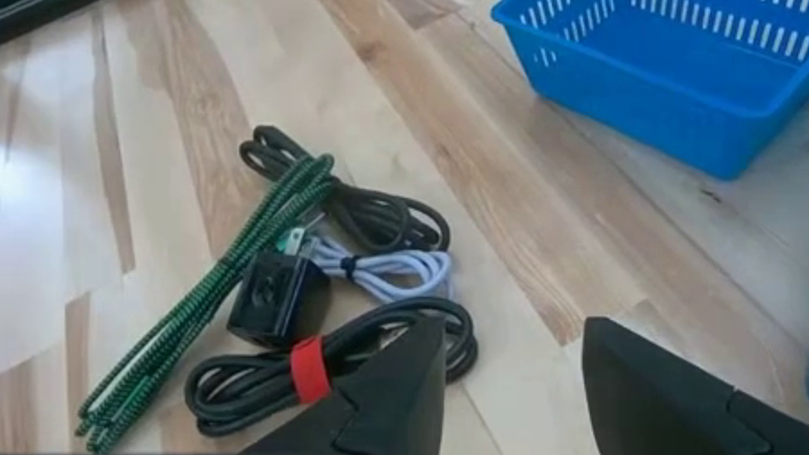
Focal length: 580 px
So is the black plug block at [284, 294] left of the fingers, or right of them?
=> left
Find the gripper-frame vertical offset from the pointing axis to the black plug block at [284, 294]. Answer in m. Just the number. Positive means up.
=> -0.059
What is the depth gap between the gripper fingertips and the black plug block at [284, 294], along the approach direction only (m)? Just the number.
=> 0.140
